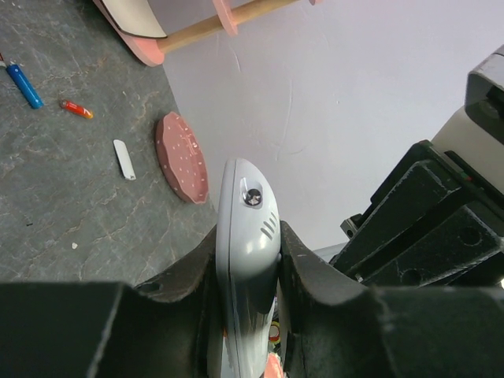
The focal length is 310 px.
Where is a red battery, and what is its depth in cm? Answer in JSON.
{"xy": [76, 109], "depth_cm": 36.7}
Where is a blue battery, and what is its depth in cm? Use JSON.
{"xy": [24, 85], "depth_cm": 30.3}
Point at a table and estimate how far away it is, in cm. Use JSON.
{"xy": [79, 196], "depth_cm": 34.3}
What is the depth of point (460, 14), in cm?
66.1
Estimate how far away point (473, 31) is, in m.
0.67
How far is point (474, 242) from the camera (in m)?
0.13
